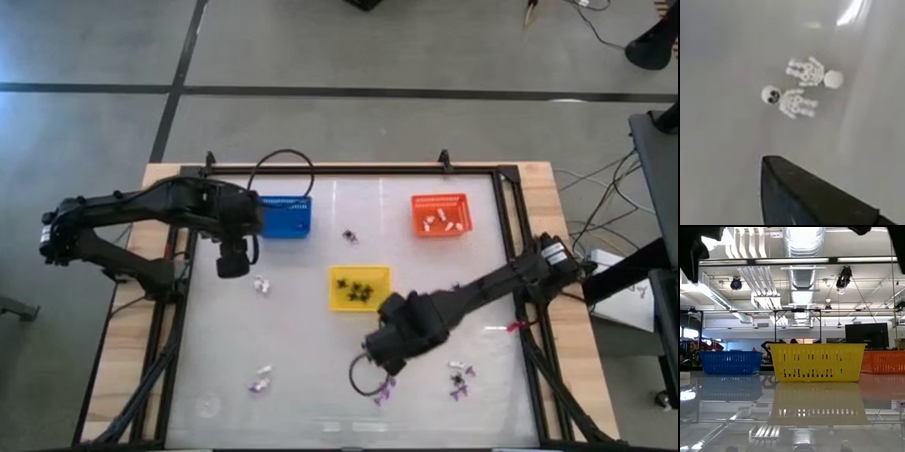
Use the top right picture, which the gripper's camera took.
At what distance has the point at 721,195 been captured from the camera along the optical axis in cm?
32.4

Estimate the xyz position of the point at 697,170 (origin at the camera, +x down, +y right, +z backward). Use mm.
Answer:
(40, -65, -320)

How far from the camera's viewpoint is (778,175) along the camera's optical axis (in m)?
0.096

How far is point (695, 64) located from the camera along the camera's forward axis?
1.004ft

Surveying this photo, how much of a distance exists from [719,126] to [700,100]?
2.2cm

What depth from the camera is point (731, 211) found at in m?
0.327

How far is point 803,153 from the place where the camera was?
0.323 m

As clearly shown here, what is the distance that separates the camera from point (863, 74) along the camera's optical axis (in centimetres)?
31.6

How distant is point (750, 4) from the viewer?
30.2 cm

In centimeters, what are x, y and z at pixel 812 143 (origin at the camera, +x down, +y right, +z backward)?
(2.0, 1.1, -32.2)

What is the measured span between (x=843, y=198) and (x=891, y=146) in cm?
24.4

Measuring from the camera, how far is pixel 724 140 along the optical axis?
31.7cm

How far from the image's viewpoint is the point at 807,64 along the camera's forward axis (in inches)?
12.19

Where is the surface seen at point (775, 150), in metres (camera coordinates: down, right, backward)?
(0.025, -0.012, -0.321)

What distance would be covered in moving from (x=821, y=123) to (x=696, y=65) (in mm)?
90

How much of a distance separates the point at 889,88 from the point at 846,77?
0.089 feet

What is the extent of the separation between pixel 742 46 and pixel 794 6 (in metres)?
0.041

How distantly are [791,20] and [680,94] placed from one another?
0.285ft
